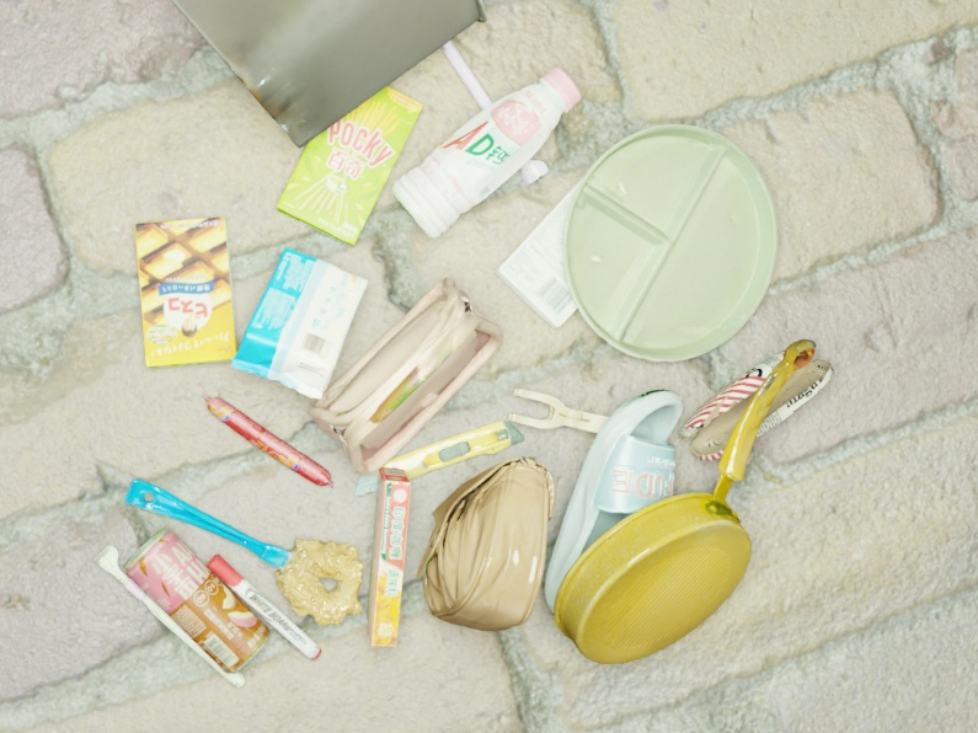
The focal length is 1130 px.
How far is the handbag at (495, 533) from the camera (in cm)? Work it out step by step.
Opposite edges: (503, 462), (501, 630)
True size parallel to the image plane ~ 15.3 cm
Apparent size = sqrt((503 - 501)**2 + (630 - 462)**2) = 168 px
Distance = focal length * true size / apparent size = 1130 * 15.3 / 168 = 102.9 cm
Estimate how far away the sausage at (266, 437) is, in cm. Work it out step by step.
Opposite edges: (204, 399), (331, 485)
True size parallel to the image plane ~ 14.9 cm
Apparent size = sqrt((331 - 204)**2 + (485 - 399)**2) = 153 px
Distance = focal length * true size / apparent size = 1130 * 14.9 / 153 = 110.0 cm
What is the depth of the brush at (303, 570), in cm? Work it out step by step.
Opposite edges: (125, 501), (362, 574)
True size parallel to the image plane ~ 24.0 cm
Apparent size = sqrt((362 - 125)**2 + (574 - 501)**2) = 248 px
Distance = focal length * true size / apparent size = 1130 * 24.0 / 248 = 109.4 cm
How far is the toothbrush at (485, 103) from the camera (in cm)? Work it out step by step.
Opposite edges: (453, 41), (539, 180)
True size parallel to the image plane ~ 16.2 cm
Apparent size = sqrt((539 - 453)**2 + (180 - 41)**2) = 163 px
Distance = focal length * true size / apparent size = 1130 * 16.2 / 163 = 112.3 cm
